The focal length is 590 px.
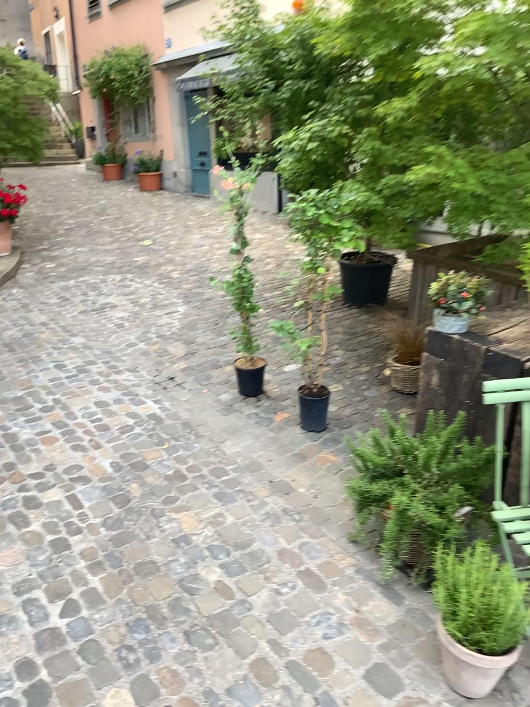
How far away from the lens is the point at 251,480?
274 centimetres

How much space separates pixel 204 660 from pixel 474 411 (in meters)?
1.37

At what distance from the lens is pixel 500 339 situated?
8.02 ft

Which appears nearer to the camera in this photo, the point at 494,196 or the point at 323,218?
the point at 494,196

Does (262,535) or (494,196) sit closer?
(262,535)

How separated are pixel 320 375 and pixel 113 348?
156 centimetres

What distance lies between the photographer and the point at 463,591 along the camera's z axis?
1650mm

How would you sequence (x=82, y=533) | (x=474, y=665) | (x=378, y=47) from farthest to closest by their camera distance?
1. (x=378, y=47)
2. (x=82, y=533)
3. (x=474, y=665)

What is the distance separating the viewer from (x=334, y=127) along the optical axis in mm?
3799

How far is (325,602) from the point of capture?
201 centimetres

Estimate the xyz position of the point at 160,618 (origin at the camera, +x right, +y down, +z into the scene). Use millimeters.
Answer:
(-340, 893, 1923)

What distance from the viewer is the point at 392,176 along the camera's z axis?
3.30 meters

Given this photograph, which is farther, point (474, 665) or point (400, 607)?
point (400, 607)

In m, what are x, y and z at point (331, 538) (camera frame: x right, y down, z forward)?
(0.27, 0.77, 2.35)

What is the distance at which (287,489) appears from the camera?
2689 millimetres

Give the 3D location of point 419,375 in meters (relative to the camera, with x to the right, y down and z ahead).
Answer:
(0.68, 0.13, 2.58)

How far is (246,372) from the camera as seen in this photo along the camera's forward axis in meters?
3.46

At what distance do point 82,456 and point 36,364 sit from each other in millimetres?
1369

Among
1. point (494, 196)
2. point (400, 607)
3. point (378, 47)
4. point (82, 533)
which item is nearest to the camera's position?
point (400, 607)

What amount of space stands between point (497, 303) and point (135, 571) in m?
2.18

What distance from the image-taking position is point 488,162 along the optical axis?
8.84 ft

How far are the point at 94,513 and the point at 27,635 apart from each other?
63cm

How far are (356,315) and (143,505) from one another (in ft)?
9.68
